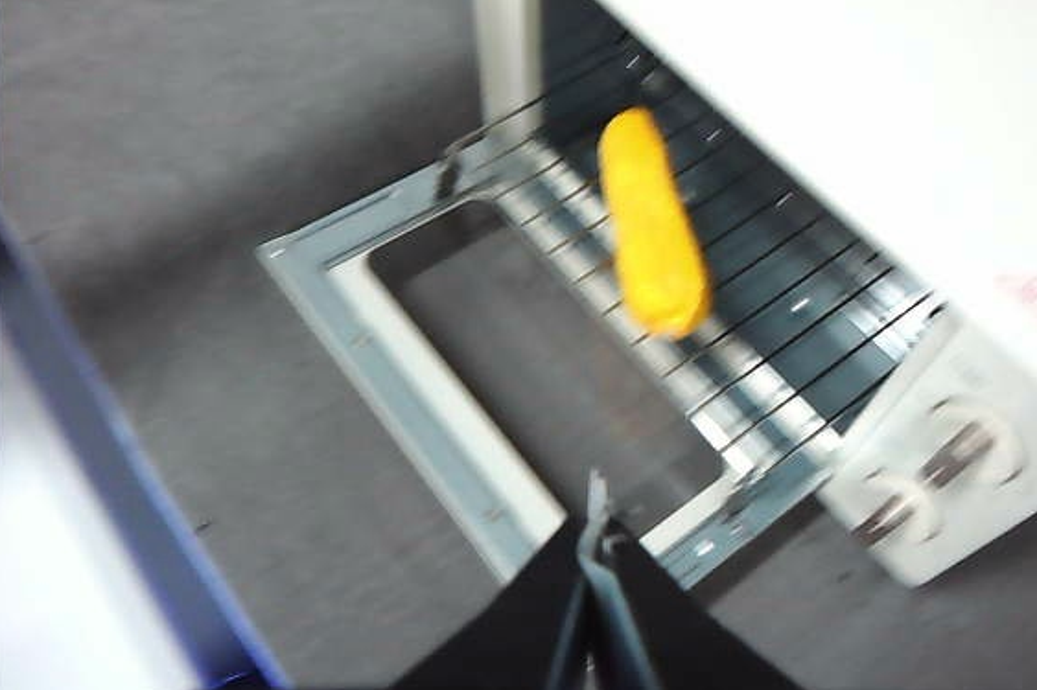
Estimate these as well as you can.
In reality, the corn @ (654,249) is 3.8 cm wide.
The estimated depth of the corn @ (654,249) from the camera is 38.8 cm.
